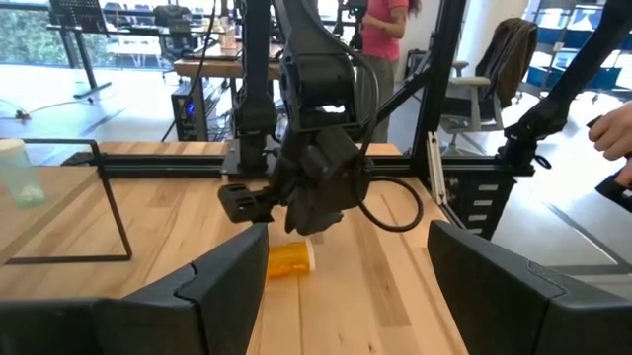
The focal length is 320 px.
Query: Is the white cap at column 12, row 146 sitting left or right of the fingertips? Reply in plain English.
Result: For alignment with the white cap at column 12, row 146, the direction of travel is left.
